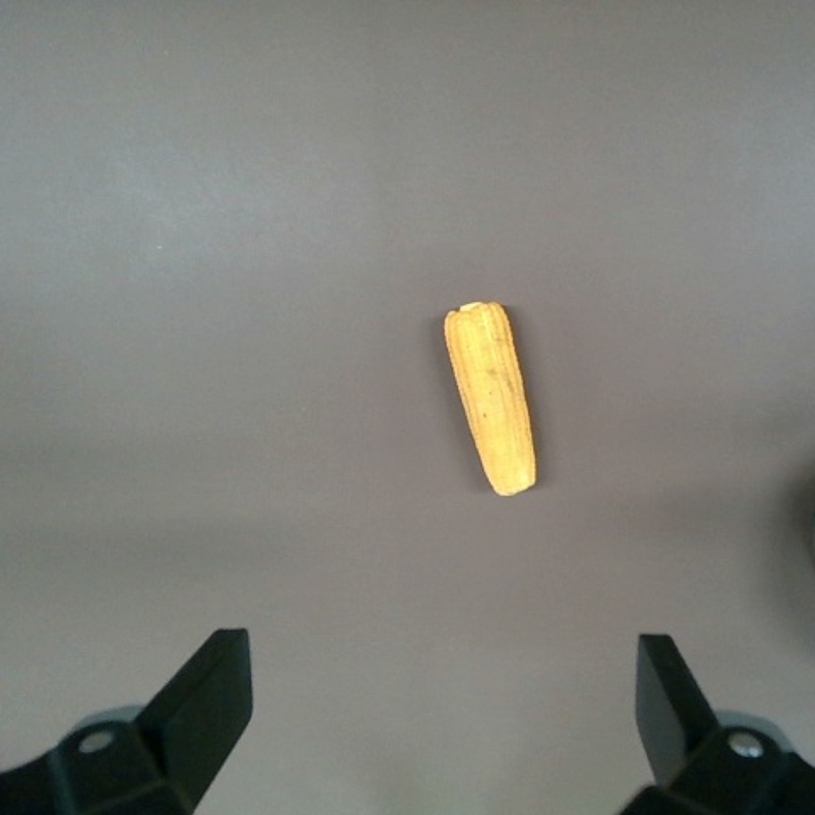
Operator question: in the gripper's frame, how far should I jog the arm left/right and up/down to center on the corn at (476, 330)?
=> To line the gripper up with the corn at (476, 330) in its own frame, it should move 0.001 metres to the right and 0.081 metres up.
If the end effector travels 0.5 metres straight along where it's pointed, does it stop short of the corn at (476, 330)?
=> nope
